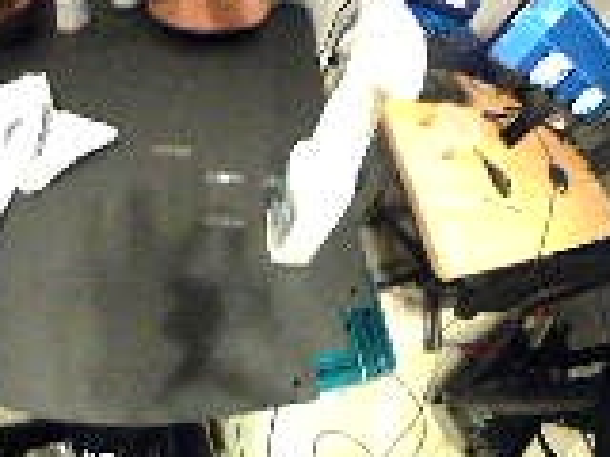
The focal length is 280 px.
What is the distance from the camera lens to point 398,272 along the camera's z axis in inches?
51.67

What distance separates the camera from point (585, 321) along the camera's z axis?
133.5cm

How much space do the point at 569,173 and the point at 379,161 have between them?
32.42 inches

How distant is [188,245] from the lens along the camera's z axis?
0.334m

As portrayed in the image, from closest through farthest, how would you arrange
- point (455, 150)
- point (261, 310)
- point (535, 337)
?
1. point (261, 310)
2. point (455, 150)
3. point (535, 337)

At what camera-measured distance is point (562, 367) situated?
1.052 m

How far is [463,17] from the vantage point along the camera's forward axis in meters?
0.626

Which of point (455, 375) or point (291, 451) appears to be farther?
point (455, 375)

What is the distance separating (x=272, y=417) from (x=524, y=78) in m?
1.585

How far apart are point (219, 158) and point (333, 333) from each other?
0.895 ft

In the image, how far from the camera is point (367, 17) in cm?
14.1

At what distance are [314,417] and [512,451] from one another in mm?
861

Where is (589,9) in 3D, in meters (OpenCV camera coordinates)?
(0.854, -0.727, 0.448)

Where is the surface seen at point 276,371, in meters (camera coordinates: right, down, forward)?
(-0.037, 0.152, 0.298)

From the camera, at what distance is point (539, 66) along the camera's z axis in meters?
0.705

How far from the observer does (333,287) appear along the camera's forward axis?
0.359 m

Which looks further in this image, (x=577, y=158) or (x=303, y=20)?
(x=577, y=158)

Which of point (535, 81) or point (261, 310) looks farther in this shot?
point (535, 81)

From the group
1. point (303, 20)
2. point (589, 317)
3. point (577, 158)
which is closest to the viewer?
point (303, 20)

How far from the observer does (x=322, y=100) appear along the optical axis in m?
0.516

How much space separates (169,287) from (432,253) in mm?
385

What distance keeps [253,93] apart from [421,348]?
1.235 meters

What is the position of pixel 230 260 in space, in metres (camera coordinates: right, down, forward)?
(-0.087, 0.037, 0.340)
